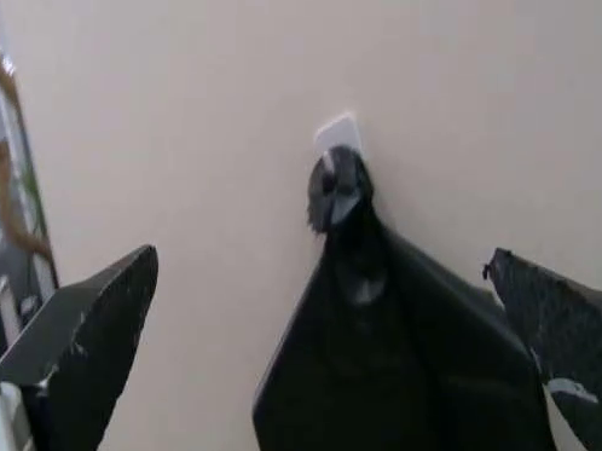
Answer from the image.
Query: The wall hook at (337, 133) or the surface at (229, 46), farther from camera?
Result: The surface at (229, 46), it's more distant.
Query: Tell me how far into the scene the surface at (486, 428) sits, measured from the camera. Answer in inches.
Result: Around 12.8 in.
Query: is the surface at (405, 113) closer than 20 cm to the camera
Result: no
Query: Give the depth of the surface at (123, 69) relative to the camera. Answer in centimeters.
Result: Around 58.7 cm.
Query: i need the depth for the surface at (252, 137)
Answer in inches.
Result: It's 19.0 in away.
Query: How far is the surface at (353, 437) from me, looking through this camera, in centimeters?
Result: Looks like 41.8 cm.
